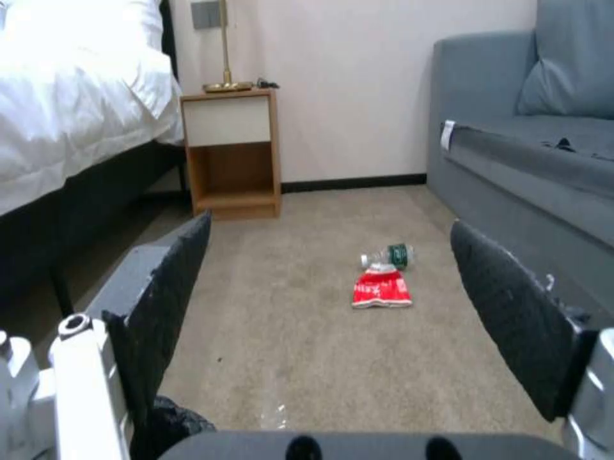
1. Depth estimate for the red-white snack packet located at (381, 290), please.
around 36.3 inches
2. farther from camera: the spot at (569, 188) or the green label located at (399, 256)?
the green label located at (399, 256)
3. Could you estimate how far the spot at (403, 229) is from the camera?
around 52.3 inches
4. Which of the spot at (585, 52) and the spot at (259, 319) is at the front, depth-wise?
the spot at (259, 319)
